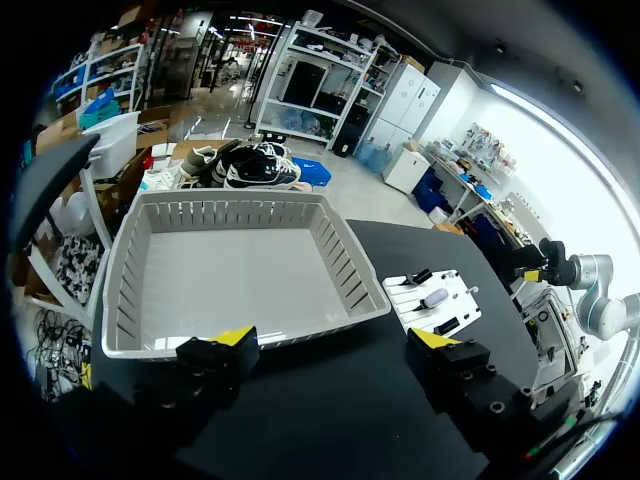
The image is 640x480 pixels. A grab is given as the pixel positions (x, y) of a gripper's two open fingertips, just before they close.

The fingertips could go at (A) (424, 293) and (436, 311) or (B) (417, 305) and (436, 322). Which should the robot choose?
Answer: A

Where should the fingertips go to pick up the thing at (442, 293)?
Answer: [[425, 292], [436, 311]]

